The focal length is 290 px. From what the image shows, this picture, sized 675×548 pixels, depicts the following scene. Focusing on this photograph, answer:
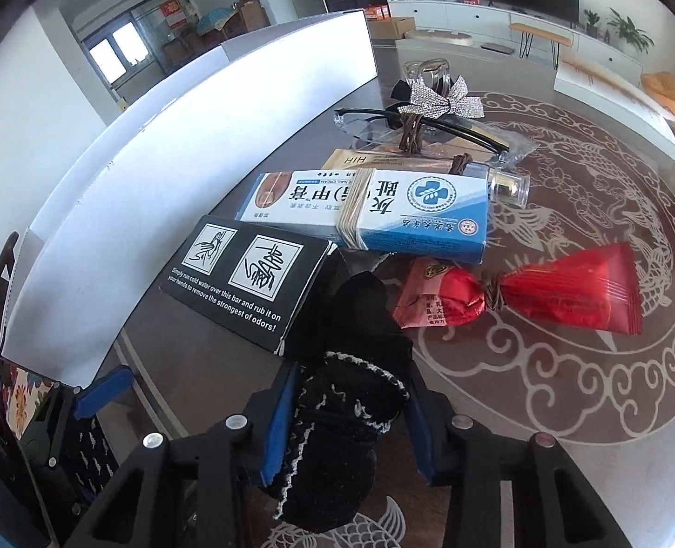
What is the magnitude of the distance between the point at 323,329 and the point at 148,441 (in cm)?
7.7

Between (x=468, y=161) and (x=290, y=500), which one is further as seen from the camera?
(x=468, y=161)

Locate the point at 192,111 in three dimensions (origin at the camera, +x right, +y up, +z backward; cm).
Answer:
(-11.1, 12.6, -17.4)

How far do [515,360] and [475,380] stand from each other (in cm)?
2.4

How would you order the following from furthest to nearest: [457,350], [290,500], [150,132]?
[150,132] → [457,350] → [290,500]

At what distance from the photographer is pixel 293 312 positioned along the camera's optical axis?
0.393 ft

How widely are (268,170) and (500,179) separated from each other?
192 mm

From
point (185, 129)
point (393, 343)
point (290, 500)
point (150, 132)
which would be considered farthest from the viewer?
point (185, 129)

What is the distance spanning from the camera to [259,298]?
0.420 feet

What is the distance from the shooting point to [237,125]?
0.214m

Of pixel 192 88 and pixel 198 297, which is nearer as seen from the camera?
pixel 198 297

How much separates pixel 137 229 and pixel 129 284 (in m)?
0.047

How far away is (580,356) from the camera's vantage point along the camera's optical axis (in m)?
0.106

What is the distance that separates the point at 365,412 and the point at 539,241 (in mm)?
146

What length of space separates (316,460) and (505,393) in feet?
0.304

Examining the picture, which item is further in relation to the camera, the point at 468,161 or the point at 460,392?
the point at 468,161

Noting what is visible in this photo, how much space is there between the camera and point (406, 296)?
14.1 cm

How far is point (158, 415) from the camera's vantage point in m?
0.148

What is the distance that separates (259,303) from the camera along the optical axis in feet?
0.417

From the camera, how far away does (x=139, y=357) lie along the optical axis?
17.7 centimetres

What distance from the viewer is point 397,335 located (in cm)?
10.4

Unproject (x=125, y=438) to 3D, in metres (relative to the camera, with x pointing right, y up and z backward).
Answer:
(-0.161, -0.119, -0.144)

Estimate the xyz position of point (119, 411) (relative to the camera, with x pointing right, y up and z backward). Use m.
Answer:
(-0.174, -0.103, -0.157)
